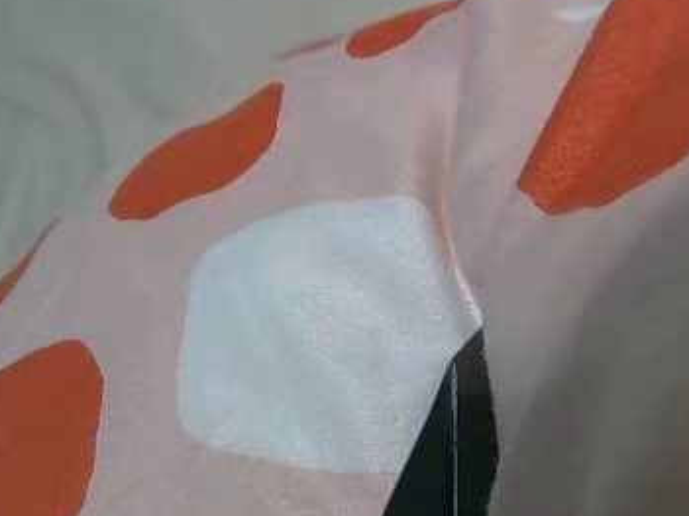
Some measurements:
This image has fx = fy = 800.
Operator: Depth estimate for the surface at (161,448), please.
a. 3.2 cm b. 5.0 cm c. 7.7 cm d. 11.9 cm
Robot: d
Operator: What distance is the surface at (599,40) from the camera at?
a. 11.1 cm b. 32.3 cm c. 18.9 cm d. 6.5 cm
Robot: a
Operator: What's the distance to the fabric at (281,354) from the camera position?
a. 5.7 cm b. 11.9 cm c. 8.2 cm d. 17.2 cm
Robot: b
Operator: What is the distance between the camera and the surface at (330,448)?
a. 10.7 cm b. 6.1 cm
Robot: a
